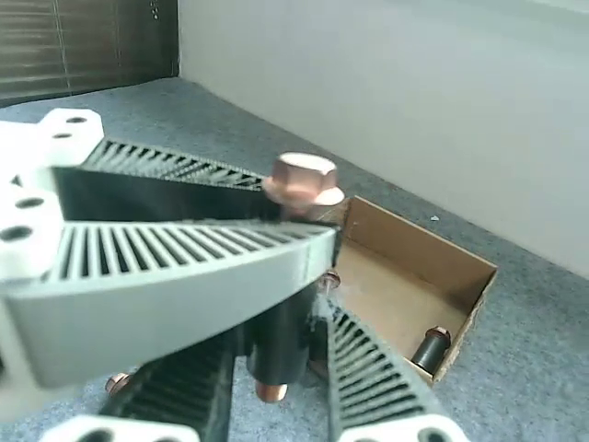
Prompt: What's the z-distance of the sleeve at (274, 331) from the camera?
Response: 10.8 cm, roughly.

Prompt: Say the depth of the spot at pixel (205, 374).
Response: Depth: 8.9 cm.

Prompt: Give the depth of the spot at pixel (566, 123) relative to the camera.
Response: Looks like 41.8 cm.

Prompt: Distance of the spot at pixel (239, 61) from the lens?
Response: Depth: 69.1 cm.

